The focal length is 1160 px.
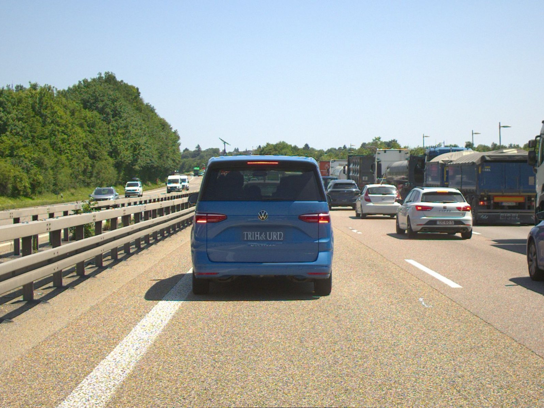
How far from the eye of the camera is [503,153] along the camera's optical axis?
142ft

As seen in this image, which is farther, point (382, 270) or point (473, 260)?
point (473, 260)

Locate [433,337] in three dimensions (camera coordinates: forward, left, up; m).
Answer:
(11.84, -1.64, -1.35)

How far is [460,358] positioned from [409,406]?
2396 millimetres

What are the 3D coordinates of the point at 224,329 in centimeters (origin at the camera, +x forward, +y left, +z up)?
(1231, 50, -132)

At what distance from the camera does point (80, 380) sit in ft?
30.1

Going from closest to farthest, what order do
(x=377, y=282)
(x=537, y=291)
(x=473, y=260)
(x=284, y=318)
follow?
1. (x=284, y=318)
2. (x=537, y=291)
3. (x=377, y=282)
4. (x=473, y=260)

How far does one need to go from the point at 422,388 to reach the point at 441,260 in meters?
15.0

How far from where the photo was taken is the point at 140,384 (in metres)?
8.91

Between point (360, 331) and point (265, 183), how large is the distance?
3.09 meters

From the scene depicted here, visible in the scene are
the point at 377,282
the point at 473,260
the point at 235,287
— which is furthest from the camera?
the point at 473,260

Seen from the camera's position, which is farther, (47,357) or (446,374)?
(47,357)

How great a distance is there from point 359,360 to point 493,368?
1155 mm

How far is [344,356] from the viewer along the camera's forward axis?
10.5m

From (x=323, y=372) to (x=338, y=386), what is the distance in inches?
23.6

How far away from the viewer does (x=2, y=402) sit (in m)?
8.23

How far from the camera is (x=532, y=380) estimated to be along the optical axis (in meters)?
9.17

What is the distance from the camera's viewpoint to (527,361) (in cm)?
1022

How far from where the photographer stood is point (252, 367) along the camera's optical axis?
978 cm

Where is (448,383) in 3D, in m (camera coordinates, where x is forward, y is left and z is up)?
(9.06, -1.37, -1.38)

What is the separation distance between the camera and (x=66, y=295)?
16.0 m

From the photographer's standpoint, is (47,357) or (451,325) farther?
(451,325)

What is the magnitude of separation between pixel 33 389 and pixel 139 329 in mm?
3409
